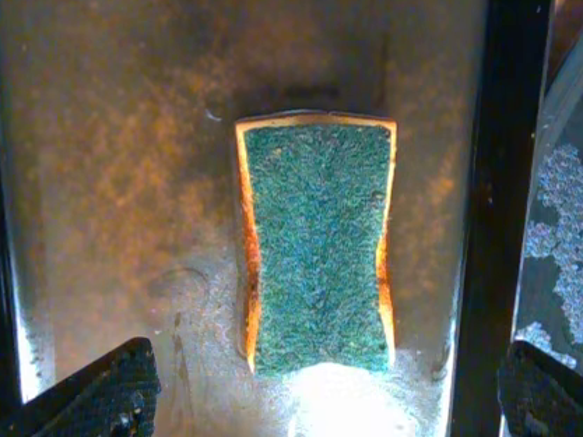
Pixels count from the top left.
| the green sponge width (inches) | 1.9 |
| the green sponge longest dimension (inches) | 3.4 |
